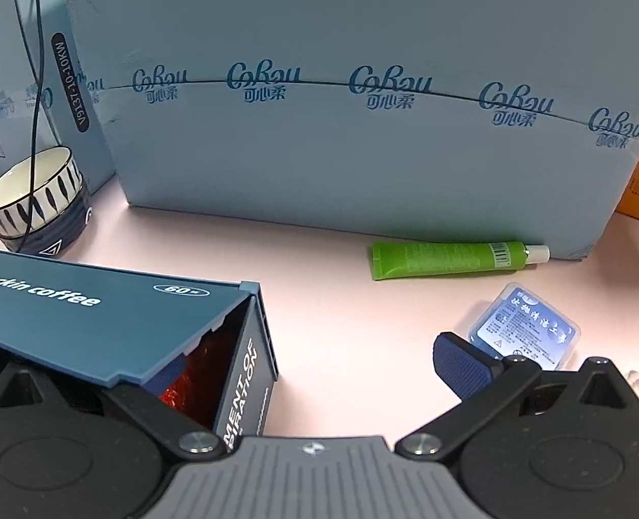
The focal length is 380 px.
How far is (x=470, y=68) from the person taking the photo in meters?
0.206

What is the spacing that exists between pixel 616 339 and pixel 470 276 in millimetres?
149

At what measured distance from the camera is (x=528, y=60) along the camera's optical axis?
191 mm

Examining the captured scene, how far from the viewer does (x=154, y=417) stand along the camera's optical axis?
66 mm

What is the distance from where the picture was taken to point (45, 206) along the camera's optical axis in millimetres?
271

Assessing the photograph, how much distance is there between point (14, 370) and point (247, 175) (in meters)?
0.256

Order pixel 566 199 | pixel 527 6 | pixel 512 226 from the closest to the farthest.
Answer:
pixel 527 6 → pixel 566 199 → pixel 512 226

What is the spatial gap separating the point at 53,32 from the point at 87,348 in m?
0.358

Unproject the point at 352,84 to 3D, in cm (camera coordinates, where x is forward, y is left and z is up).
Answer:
(23.2, -2.2, 11.5)

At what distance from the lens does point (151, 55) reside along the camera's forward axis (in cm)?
23.7

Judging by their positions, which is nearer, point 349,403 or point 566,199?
point 349,403

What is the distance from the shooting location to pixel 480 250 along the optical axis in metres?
0.296

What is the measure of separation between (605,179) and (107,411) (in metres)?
0.335

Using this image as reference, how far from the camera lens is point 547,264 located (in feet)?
1.000

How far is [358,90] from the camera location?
0.233 meters

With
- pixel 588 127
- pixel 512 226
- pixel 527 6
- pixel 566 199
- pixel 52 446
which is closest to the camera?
pixel 52 446

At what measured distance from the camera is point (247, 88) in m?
0.245

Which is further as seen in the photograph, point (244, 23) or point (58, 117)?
point (58, 117)

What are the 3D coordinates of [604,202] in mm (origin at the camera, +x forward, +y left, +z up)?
(249, -238, 44)

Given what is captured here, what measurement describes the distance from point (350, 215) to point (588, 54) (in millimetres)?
228

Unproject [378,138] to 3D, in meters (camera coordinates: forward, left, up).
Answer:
(0.256, -0.042, 0.085)

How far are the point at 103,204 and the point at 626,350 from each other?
0.539m

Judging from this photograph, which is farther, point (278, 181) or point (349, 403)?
point (278, 181)
